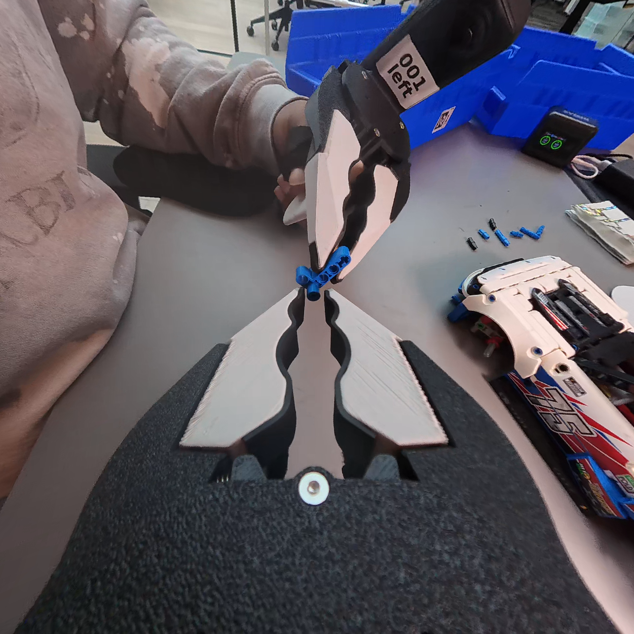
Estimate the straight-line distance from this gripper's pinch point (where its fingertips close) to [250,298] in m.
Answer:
0.097

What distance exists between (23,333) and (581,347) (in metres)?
0.351

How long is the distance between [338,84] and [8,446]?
296 millimetres

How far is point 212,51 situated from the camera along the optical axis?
2.257 m

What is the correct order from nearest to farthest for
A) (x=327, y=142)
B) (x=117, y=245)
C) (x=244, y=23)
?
(x=327, y=142) < (x=117, y=245) < (x=244, y=23)

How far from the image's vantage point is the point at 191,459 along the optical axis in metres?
0.060

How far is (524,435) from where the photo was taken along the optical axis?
0.200 metres

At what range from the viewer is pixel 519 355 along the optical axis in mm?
193

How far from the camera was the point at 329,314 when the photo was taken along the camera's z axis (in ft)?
0.424

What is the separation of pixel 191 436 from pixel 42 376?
0.170m

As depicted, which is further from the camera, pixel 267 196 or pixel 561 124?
pixel 561 124

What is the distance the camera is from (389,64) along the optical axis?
18.2 centimetres

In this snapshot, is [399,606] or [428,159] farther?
[428,159]

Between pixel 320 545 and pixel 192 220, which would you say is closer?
pixel 320 545

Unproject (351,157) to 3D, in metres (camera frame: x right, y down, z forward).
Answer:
(0.021, -0.097, 0.161)

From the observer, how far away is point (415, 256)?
28.6cm

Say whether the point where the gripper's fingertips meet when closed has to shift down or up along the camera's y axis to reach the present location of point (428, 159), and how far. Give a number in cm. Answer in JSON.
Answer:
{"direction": "up", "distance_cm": 22.1}

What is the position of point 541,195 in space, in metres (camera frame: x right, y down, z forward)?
(0.327, -0.177, 0.387)

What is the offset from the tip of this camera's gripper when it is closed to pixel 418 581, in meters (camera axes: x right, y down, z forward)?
(0.016, 0.055, -0.112)

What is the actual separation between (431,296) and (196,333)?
215 mm

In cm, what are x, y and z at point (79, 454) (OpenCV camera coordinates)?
(-14.0, 8.1, 15.7)

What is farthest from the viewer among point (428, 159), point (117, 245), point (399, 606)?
point (428, 159)

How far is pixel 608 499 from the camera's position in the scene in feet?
0.534

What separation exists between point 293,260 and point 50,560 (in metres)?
0.245

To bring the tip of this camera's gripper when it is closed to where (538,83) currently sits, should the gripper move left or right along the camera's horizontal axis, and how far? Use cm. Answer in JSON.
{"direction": "right", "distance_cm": 33.6}

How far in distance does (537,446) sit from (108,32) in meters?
0.491

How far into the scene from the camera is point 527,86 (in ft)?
1.334
